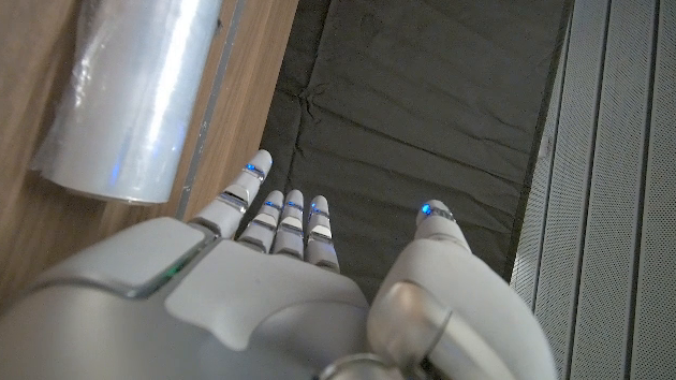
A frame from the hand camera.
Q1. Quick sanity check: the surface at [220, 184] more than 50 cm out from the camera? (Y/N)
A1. N

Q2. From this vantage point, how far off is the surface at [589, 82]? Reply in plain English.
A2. It's about 135.6 cm away.

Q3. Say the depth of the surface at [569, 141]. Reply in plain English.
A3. Close to 138.3 cm.

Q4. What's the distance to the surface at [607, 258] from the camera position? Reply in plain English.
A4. That's 110.9 cm.

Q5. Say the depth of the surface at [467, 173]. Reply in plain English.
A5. That's 75.8 cm.

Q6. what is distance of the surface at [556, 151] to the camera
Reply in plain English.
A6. It's 143.3 cm away.

